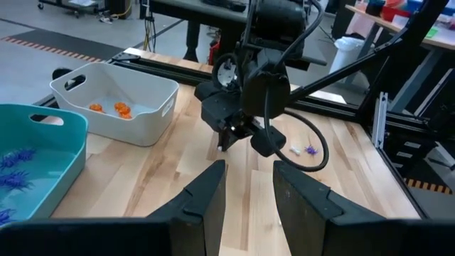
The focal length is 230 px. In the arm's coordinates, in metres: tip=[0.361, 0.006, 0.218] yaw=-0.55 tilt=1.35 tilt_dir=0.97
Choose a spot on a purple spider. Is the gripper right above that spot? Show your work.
Purple spider: at (13, 180)
Spot straight below the gripper: below the picture
Offset right in the picture ≈ -0.272 m
Offset up in the picture ≈ 0.144 m
Picture right, in the arm's axes = (cos(yaw), sin(yaw)) = (cos(-0.55), sin(-0.55)) = (0.853, -0.523)
Picture up, in the arm's axes = (-sin(yaw), cos(yaw)) = (0.523, 0.853)
Move = offset right × picture right + offset up × picture up = -0.272 × (0.853, -0.523) + 0.144 × (0.523, 0.853) = (-0.157, 0.265) m
Target = tip + move = (0.361, 0.006) + (-0.157, 0.265) = (0.204, 0.271) m
Length of the move = √((-0.157)² + 0.265²) = 0.308 m
Lined up (within 0.02 m)? 0.308 ≥ 0.02, so no
